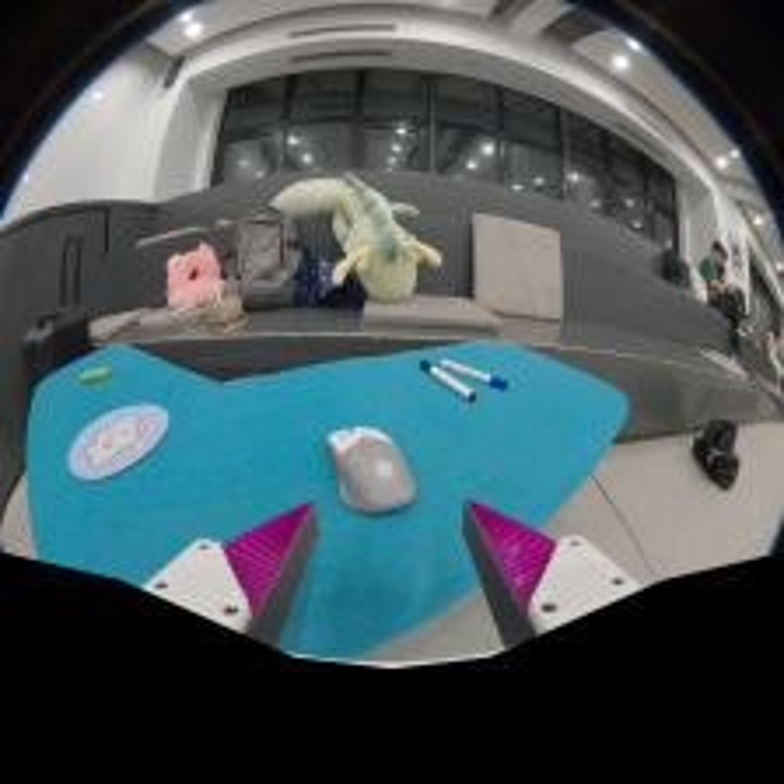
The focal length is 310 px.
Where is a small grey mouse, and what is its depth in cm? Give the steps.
Pixel: (372, 474)
Edge pixels: (340, 475), (405, 461)
Size in the image = sqrt((405 - 340)^2 + (475 - 461)^2) = 66 px
True size: about 6.0 cm
Depth = focal length * true size / size in the image = 310 * 6.0 / 66 = 28.2 cm
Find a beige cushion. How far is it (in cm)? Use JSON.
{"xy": [519, 267], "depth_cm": 122.5}
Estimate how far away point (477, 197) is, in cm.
163.3
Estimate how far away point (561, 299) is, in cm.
125.9
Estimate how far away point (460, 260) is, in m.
1.29
